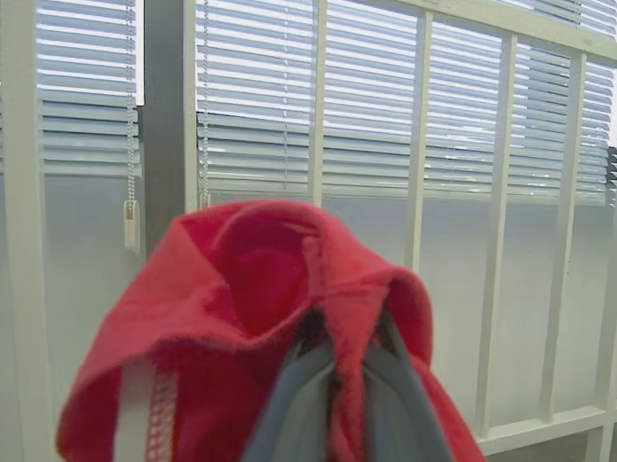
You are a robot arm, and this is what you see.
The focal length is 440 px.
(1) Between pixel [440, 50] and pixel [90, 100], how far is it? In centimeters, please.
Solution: 61.8
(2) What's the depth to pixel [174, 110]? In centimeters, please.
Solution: 66.8
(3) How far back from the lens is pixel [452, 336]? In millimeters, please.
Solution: 928
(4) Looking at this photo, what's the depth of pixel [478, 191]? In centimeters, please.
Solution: 90.5
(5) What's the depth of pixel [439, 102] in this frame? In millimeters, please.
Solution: 855
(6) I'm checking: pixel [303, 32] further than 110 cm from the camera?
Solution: No.
